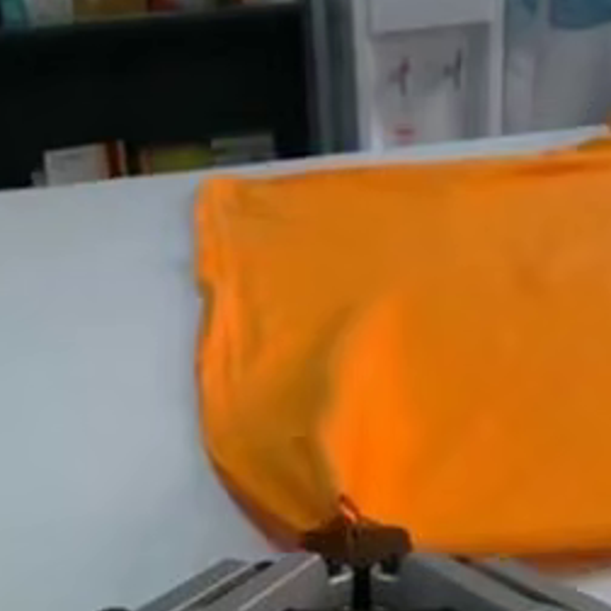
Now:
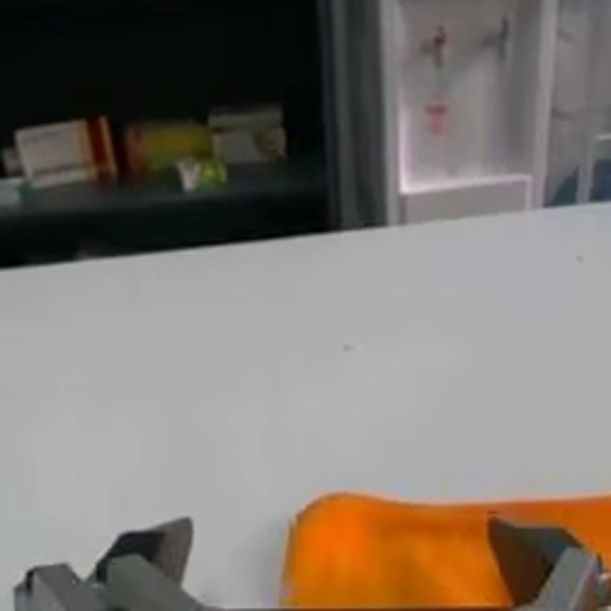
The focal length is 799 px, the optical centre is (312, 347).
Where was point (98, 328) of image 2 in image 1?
[146, 206]
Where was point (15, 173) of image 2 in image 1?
[43, 186]
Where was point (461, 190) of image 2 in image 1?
hidden
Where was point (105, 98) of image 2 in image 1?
[121, 124]
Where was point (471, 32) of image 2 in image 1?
[432, 64]
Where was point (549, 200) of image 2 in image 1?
hidden
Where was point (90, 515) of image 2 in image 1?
[152, 269]
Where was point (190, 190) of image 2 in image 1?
hidden
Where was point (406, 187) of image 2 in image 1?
hidden
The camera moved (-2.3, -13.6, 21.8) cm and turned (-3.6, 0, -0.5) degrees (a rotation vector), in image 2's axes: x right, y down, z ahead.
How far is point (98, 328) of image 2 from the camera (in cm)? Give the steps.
Same point in image 1: (146, 206)
Lens distortion: small
Corrected for the turn = (146, 206) rotated by (3.6, 0, 0.5) degrees = (145, 152)
Parallax in y = 152 − 328 = -176 px
Pixels from centre = 152 − 347 = -195 px
Depth = (focal length × move down − pixels from centre × move ahead) ÷ parallax = (799 × (-13.6) − (-195) × 21.8) ÷ (-176) = (-10866.4 − (-4251)) ÷ (-176) = -6615.4 ÷ (-176) = 37.6 cm
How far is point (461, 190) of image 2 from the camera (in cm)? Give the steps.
Same point in image 1: hidden, so can't triangulate
Estimated depth ≈ 144.0 cm
